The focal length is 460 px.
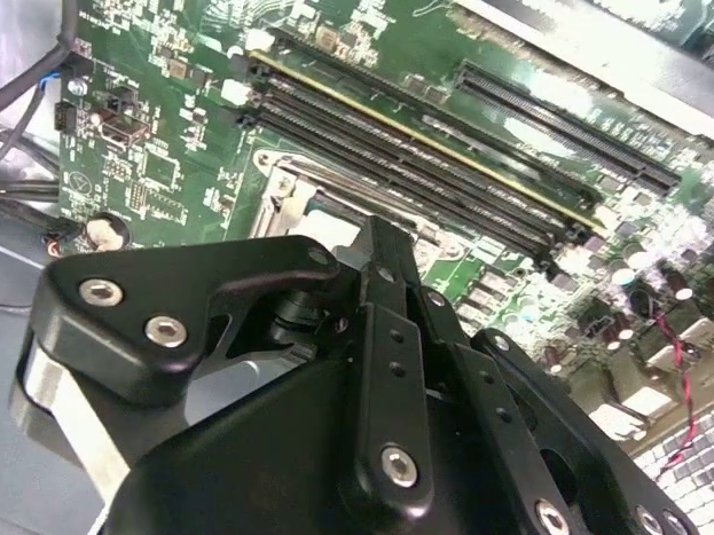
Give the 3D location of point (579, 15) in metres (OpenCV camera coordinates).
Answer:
(0.046, -0.052, 0.093)

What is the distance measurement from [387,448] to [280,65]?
12.6cm

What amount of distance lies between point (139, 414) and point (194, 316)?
0.017m

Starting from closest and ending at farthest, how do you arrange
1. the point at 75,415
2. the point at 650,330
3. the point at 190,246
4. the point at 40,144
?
1. the point at 75,415
2. the point at 190,246
3. the point at 650,330
4. the point at 40,144

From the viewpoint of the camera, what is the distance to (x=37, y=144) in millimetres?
239

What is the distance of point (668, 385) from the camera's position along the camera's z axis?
202mm

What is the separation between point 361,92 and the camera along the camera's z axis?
0.516 ft

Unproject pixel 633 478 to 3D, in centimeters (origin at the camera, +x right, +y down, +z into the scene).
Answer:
(5.4, 4.1, 8.9)

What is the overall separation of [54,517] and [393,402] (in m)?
0.180

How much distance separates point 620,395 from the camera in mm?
208

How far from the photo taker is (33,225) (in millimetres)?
270

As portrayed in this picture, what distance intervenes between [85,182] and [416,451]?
229 mm

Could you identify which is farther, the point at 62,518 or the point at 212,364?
the point at 62,518

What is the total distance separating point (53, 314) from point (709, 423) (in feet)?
0.755

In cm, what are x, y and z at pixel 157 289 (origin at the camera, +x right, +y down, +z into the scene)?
(-3.5, 0.4, 7.8)

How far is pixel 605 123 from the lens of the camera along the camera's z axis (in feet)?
0.550

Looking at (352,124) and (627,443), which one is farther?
(627,443)

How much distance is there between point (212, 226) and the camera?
22.8cm

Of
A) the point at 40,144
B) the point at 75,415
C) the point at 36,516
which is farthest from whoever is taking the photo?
the point at 40,144

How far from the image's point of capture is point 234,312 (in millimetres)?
94

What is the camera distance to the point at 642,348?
21.1 centimetres

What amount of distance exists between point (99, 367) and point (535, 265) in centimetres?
17.0

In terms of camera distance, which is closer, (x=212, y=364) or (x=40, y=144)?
(x=212, y=364)
